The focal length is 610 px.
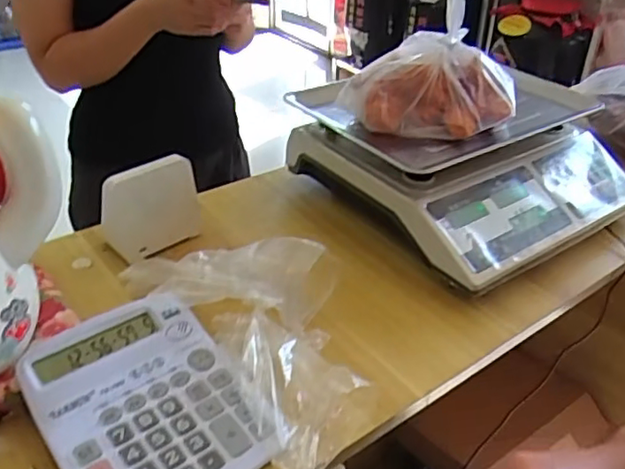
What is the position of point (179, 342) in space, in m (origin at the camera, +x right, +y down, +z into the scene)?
(-0.110, 0.090, 0.513)

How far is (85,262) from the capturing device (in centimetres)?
63.8

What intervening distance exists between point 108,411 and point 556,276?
464 millimetres

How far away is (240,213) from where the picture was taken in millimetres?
717

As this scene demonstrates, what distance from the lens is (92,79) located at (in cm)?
105.7

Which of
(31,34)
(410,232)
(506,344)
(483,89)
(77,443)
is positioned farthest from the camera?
(31,34)

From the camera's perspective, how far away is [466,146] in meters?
0.656

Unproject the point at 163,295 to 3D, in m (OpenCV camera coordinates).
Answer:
(-0.126, 0.052, 0.527)

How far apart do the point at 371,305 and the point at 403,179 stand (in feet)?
0.438

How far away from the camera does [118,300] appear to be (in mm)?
595

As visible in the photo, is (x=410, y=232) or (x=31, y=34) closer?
(x=410, y=232)

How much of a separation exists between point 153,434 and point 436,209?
33.6 centimetres

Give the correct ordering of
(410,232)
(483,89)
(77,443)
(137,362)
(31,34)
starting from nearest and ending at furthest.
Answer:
(77,443) < (137,362) < (410,232) < (483,89) < (31,34)

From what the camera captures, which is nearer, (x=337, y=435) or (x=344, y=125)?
(x=337, y=435)

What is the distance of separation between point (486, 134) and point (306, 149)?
0.690 ft

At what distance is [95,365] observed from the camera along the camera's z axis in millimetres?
484

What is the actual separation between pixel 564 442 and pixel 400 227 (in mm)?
823

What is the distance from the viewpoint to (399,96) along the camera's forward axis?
2.163ft

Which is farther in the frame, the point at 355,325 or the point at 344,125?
the point at 344,125

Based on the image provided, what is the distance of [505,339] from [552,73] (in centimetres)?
206.2

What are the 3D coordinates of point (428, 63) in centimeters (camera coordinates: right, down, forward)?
(12.8, -18.8, 66.5)

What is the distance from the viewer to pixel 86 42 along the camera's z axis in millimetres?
979

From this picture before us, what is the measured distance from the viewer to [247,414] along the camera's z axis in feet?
1.524
